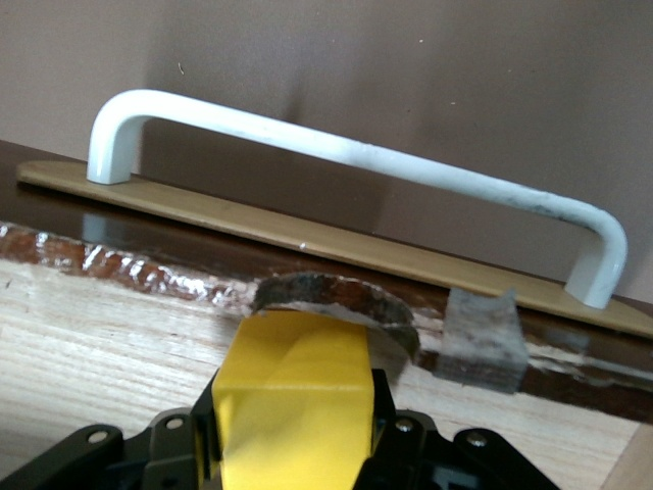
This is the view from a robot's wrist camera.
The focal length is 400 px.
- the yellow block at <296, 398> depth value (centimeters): 11.9
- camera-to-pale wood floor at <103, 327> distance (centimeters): 17.1
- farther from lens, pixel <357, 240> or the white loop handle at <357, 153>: pixel <357, 240>
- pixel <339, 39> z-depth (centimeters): 24.0
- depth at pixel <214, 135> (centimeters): 26.2
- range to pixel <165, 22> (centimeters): 24.2
